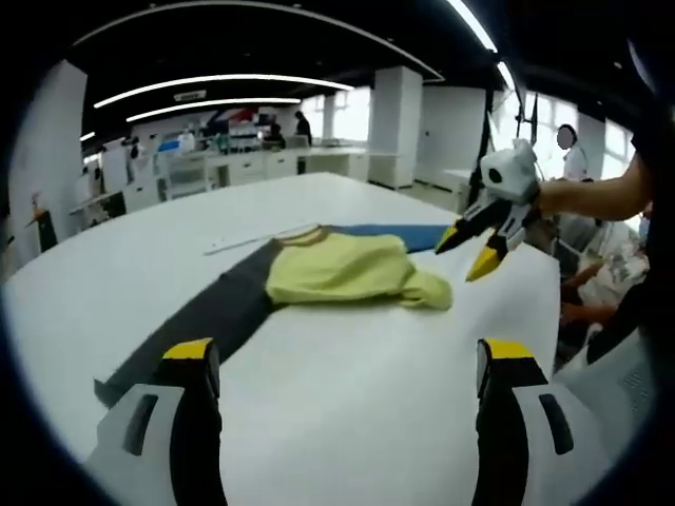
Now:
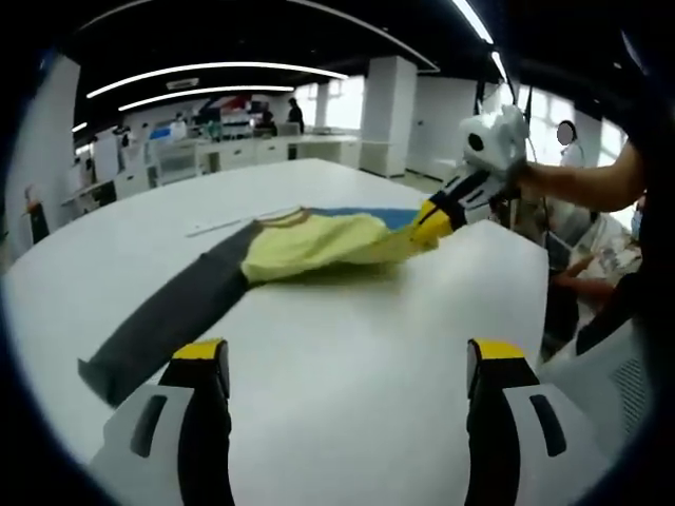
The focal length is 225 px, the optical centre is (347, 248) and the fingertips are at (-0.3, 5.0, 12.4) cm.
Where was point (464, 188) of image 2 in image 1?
[486, 216]
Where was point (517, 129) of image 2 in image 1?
[527, 156]
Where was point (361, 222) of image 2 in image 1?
[382, 242]
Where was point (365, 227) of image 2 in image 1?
[386, 246]
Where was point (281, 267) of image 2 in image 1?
[305, 289]
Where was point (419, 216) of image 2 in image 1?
[442, 239]
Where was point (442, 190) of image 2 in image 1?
[464, 217]
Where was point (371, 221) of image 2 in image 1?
[392, 241]
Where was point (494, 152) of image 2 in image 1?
[510, 182]
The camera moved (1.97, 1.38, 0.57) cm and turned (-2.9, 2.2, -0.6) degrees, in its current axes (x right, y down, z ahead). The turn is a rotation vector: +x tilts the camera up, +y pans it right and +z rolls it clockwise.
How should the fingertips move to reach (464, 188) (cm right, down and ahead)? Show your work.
Match in image 1: (486, 216)
Lens distortion: too large to triangulate
Depth by eye ≈ 24.2 cm
Right of the camera ≈ 14.5 cm
Down from the camera ≈ -7.4 cm
From the fingertips = (right, down, depth) - fingertips = (14.5, -7.4, 24.2) - (-0.3, 5.0, 12.4) = (14.8, -12.4, 11.8) cm
Between the fingers? no
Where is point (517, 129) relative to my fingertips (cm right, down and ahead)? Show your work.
Match in image 1: (527, 156)
Lens distortion: too large to triangulate
Depth by eye ≈ 16.6 cm
Right of the camera ≈ 18.7 cm
Down from the camera ≈ -13.1 cm
From the fingertips = (right, down, depth) - fingertips = (18.7, -13.1, 16.6) - (-0.3, 5.0, 12.4) = (19.0, -18.1, 4.2) cm
Between the fingers? no
